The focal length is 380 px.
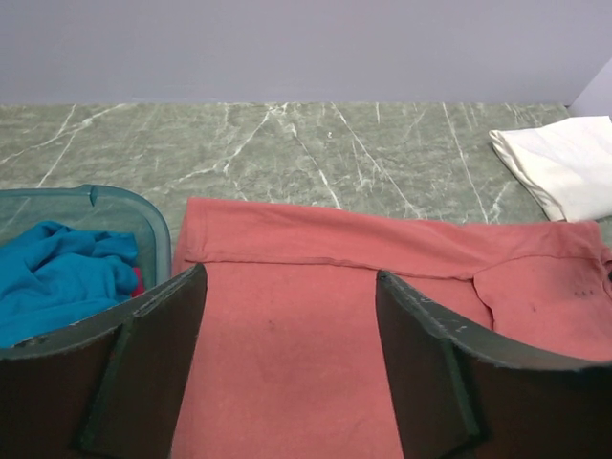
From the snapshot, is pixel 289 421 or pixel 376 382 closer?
pixel 289 421

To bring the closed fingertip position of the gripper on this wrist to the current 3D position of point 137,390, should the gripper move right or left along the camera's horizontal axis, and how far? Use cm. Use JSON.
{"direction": "left", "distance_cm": 3.5}

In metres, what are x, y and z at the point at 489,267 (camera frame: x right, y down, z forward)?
(0.254, 0.049, 0.514)

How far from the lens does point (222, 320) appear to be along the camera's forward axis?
1.329ft

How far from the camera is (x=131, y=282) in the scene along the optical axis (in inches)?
13.84

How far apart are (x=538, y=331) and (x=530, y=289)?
6.0cm

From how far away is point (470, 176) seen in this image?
0.630 m

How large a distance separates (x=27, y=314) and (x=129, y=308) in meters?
0.228

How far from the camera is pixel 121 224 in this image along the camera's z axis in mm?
398

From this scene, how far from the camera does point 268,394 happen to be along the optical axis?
0.370m

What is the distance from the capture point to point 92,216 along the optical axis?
15.31 inches

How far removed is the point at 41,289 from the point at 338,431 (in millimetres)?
288

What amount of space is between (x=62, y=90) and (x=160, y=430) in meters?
0.603

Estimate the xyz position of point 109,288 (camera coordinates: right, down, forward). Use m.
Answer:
(-0.168, 0.048, 0.320)

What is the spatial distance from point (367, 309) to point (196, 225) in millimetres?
233

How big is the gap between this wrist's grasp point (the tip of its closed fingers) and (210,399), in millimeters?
267

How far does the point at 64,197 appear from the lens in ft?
1.231

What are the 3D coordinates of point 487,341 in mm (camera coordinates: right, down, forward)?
(38, 23, 78)

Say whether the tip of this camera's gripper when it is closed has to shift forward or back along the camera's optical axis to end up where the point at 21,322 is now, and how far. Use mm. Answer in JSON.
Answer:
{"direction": "forward", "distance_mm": 109}

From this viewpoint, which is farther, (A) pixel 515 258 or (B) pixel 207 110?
(B) pixel 207 110

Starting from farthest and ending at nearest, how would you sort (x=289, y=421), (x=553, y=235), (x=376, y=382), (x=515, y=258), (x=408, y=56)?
(x=408, y=56), (x=553, y=235), (x=515, y=258), (x=376, y=382), (x=289, y=421)

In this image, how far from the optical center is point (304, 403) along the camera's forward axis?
37.1cm

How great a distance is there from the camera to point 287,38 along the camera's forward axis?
22.48 inches

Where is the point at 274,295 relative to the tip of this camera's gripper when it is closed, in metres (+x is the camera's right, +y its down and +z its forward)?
(-0.028, 0.056, 0.284)

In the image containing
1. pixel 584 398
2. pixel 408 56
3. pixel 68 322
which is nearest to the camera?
pixel 584 398

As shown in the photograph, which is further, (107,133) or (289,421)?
(107,133)

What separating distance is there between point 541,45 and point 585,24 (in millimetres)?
80
